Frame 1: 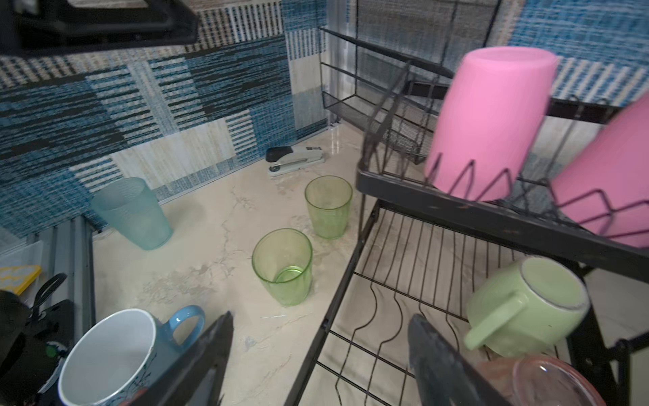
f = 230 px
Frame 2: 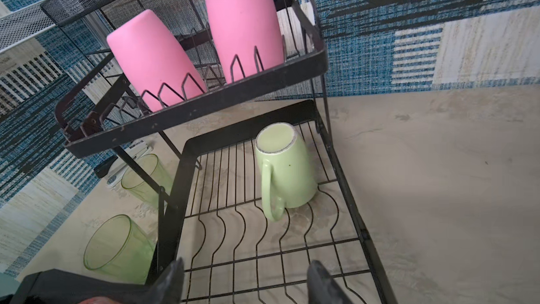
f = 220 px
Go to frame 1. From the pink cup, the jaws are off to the left as seen in the photo.
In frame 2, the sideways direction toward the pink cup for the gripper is left.
